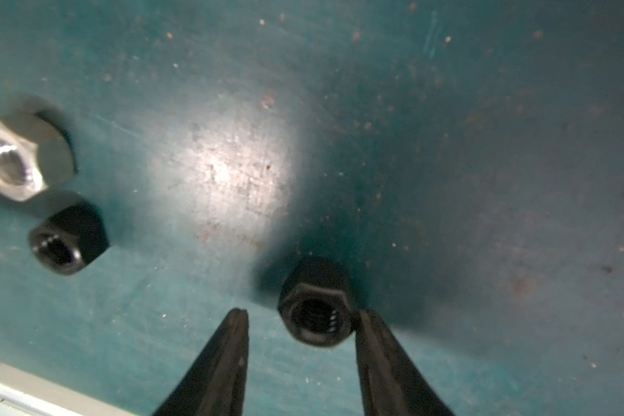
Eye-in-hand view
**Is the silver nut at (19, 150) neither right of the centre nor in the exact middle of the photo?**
Yes

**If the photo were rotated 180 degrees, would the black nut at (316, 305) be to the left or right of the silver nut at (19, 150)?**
Left

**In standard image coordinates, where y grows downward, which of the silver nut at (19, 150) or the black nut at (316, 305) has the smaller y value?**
The silver nut

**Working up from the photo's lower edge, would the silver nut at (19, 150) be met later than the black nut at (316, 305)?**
Yes

